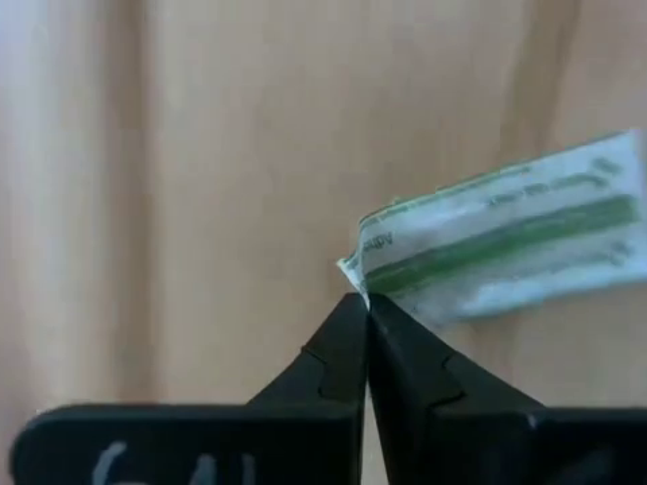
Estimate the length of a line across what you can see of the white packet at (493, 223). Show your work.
Actual span ≈ 3.3 cm
Edges: (484, 175), (511, 307)
Span in pixels = √((511 - 484)² + (307 - 175)²) = 135 px
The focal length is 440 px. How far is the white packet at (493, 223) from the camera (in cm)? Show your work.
Distance = focal length · actual span / span in pixels = 440 · 3.3 / 135 = 10.8 cm
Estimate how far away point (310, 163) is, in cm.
10.8
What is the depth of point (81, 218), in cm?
12.4
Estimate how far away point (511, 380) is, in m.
0.11
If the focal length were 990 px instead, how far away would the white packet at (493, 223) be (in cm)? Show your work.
Distance = focal length · actual span / span in pixels = 990 · 3.3 / 135 = 24.2 cm
